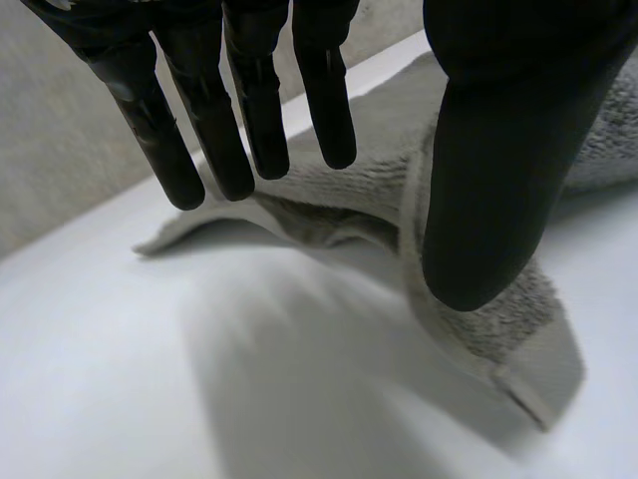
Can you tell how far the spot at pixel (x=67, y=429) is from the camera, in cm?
Somewhere near 25.2 cm.
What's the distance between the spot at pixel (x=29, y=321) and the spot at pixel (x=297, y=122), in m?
It's about 0.395 m.
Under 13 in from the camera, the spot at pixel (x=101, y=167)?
No
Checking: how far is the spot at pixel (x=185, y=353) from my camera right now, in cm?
Roughly 26.7 cm.
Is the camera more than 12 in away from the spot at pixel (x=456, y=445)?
No
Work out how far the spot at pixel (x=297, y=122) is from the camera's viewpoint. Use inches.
The camera is 21.7 in from the spot at pixel (x=297, y=122).
